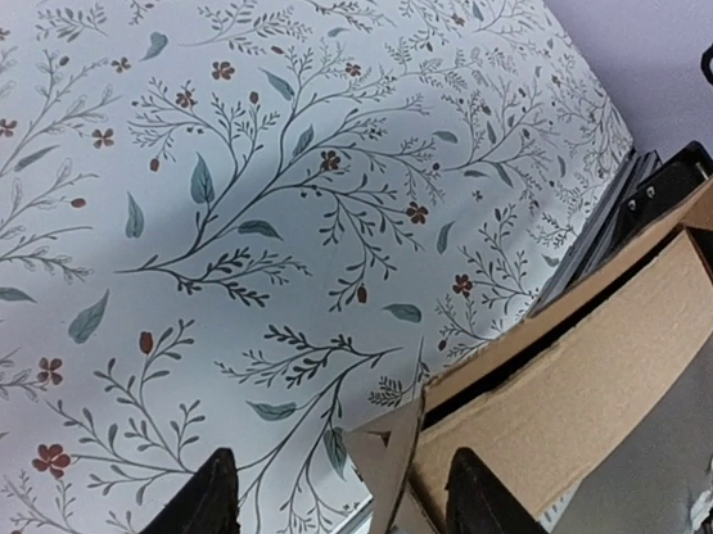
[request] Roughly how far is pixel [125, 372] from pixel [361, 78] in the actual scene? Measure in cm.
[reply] 26.4 cm
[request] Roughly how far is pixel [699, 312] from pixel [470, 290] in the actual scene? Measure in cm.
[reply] 17.7 cm
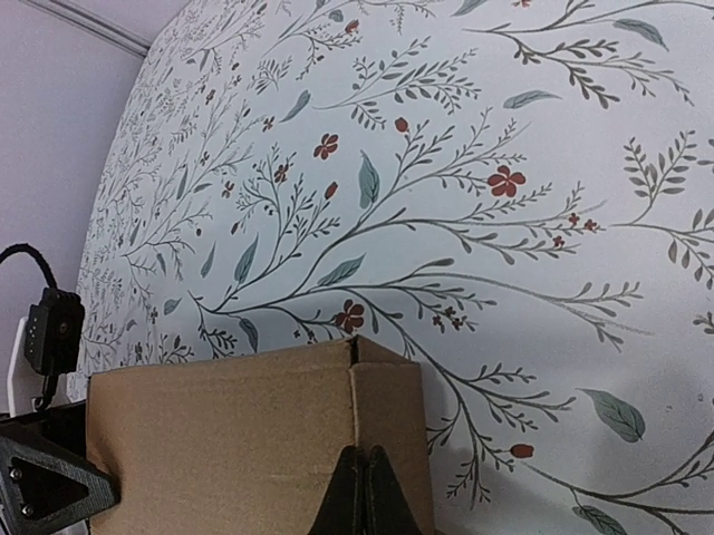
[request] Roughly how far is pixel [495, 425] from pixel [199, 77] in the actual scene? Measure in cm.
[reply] 42.1 cm
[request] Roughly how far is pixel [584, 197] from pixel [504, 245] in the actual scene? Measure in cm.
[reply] 3.5 cm
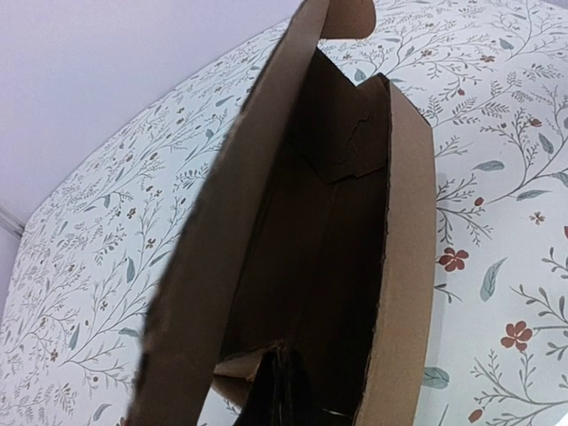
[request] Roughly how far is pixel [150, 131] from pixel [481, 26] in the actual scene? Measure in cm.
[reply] 54.3 cm
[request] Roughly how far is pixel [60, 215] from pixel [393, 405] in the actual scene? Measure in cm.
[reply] 60.2 cm
